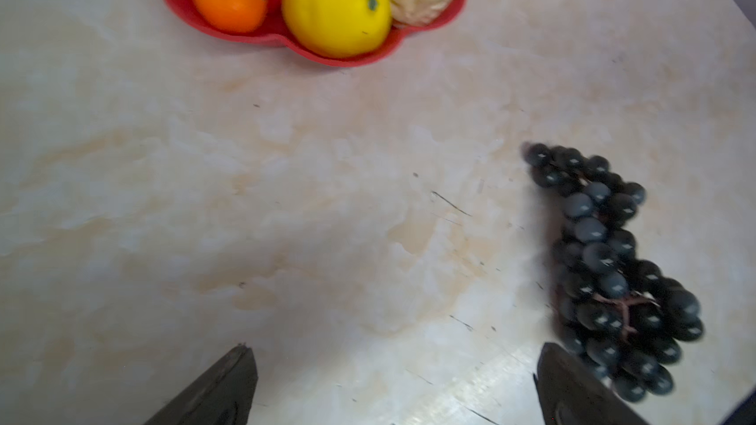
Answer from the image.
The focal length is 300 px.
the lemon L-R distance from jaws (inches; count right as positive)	-1.3
